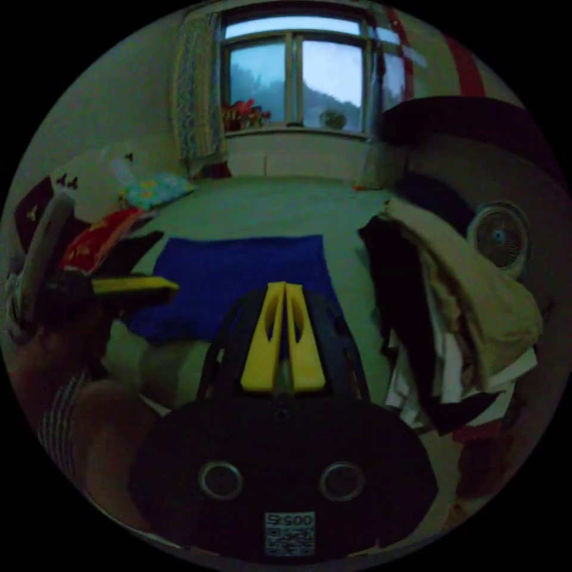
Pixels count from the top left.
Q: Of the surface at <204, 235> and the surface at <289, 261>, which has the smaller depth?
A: The surface at <289, 261>
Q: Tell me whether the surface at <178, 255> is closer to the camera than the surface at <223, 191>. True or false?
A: True
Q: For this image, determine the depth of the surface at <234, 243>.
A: Roughly 636 millimeters
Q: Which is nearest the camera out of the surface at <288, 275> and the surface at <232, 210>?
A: The surface at <288, 275>
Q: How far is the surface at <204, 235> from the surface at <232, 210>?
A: Roughly 344 millimeters
